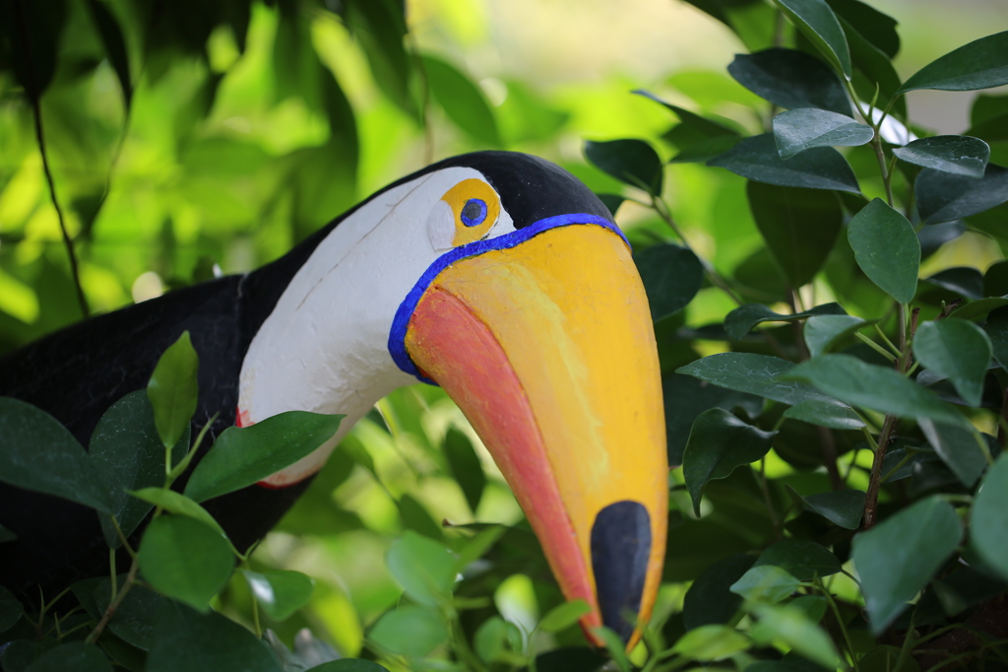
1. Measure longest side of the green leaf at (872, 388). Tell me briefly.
3in, roughly.
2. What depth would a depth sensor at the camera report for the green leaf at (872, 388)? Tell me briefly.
It's about 20in away.
